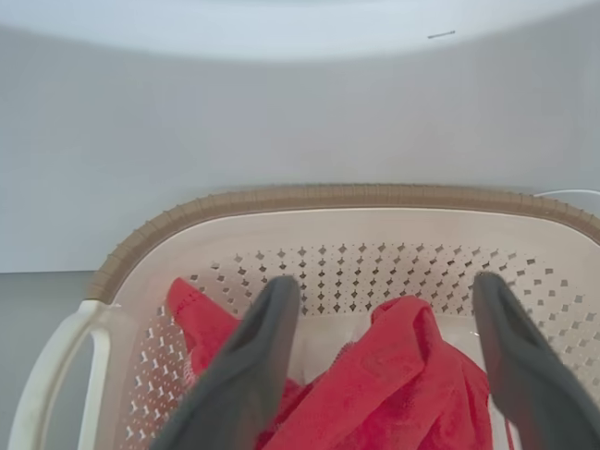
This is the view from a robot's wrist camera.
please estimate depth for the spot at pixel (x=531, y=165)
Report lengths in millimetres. around 225 mm
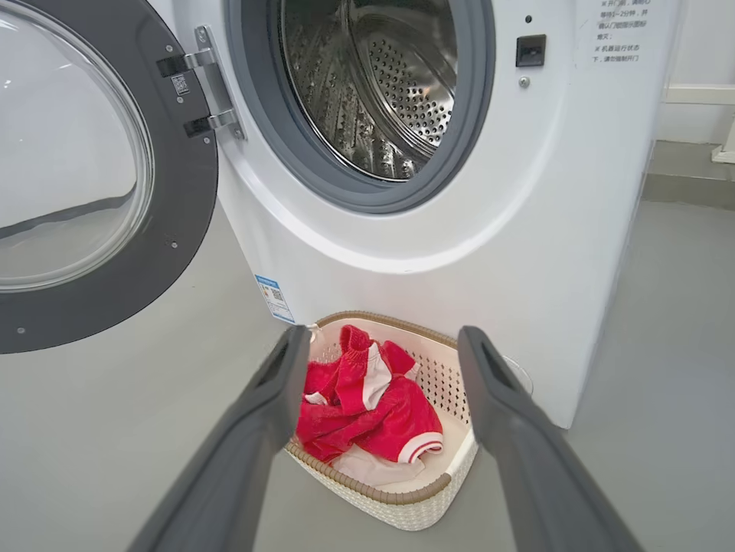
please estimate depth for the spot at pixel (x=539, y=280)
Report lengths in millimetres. around 378 mm
